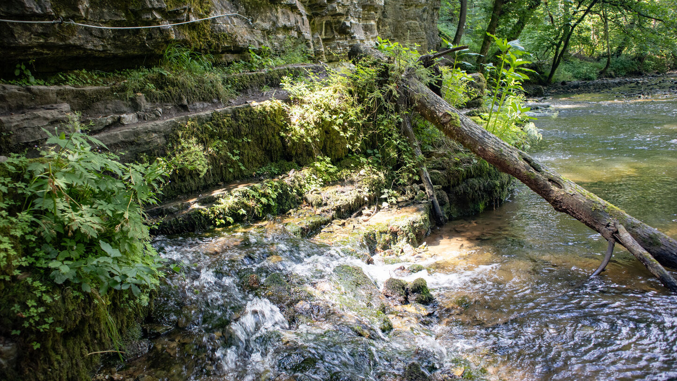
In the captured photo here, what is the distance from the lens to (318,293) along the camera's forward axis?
333 centimetres

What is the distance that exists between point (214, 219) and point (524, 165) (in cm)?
410

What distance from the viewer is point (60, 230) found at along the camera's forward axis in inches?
84.4

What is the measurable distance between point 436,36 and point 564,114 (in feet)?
26.4

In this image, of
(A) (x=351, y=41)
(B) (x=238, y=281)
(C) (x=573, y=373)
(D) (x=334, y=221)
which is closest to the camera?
(C) (x=573, y=373)

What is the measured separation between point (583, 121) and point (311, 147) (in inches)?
417

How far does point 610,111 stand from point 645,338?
12.8m

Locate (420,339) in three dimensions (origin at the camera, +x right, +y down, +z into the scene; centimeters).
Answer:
(72, 130, 297)

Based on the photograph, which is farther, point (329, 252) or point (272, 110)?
point (272, 110)

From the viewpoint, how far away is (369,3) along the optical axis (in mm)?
12758

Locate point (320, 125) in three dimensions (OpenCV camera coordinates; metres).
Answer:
(-0.29, -1.06, 5.51)

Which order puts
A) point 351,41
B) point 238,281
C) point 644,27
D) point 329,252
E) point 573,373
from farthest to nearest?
point 644,27
point 351,41
point 329,252
point 238,281
point 573,373

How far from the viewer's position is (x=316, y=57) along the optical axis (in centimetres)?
982

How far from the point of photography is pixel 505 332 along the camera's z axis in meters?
3.05

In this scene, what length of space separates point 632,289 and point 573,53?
113 ft

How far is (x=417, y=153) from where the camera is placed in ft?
18.8

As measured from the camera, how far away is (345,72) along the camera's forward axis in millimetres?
5820

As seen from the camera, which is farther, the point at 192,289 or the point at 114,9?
the point at 114,9

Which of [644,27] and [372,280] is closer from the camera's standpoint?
[372,280]

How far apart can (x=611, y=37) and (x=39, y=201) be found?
113ft

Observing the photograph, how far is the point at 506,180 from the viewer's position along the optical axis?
637cm

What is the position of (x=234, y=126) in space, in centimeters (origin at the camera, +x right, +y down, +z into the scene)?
(-153, -94, 497)

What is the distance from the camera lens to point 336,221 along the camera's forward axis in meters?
4.85
